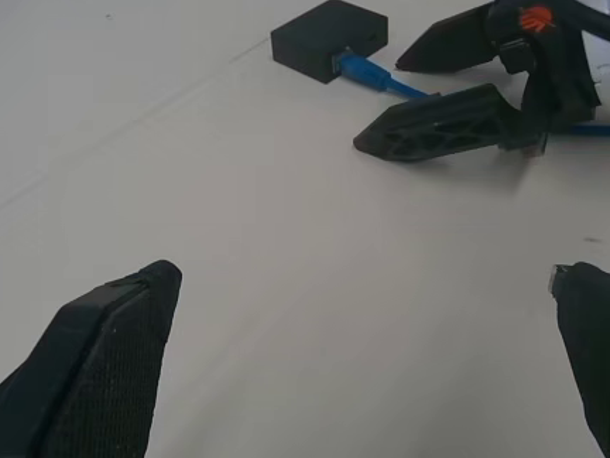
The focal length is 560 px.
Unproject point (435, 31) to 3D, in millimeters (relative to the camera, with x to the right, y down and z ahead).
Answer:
(69, -105, 295)

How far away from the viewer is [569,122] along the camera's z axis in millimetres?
232

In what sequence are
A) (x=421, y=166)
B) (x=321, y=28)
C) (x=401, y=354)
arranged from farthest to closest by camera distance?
(x=321, y=28) → (x=421, y=166) → (x=401, y=354)

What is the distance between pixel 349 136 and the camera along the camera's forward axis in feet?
0.909

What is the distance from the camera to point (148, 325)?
8.8 centimetres

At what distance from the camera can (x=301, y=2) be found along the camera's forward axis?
384 mm

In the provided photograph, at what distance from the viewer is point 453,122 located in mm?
229

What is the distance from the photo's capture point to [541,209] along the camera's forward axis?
0.758ft

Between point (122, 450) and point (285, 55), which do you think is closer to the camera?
point (122, 450)

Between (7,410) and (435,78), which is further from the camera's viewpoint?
(435,78)

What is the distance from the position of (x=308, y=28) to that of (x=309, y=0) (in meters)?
0.072

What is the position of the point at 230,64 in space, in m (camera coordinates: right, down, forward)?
(-0.044, -0.098, 0.334)

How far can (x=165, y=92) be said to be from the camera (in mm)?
318

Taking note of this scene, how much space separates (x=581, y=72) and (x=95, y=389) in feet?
0.704

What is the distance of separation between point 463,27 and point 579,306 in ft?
0.753

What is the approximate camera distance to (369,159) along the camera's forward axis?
0.263 metres

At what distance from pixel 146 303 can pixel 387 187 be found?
0.175 meters

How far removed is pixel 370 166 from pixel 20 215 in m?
0.163

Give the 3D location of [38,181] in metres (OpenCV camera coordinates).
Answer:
(-0.129, -0.023, 0.273)

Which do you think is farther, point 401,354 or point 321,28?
point 321,28

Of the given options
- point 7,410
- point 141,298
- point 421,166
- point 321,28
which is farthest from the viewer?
point 321,28

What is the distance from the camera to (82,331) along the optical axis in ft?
0.233
